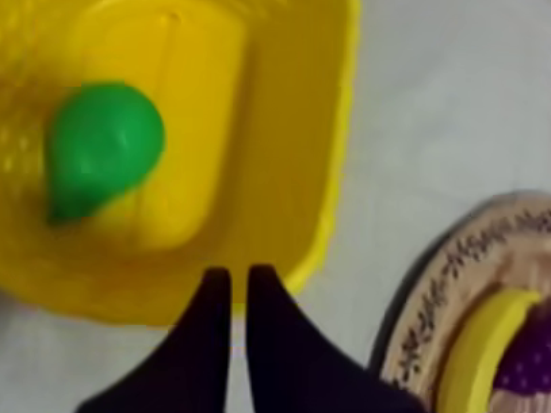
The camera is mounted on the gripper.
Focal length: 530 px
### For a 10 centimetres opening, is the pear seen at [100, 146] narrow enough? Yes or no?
yes

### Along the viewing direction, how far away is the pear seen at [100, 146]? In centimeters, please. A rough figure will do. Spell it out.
twenty-eight centimetres

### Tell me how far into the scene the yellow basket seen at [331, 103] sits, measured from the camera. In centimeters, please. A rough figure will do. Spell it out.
twenty-six centimetres

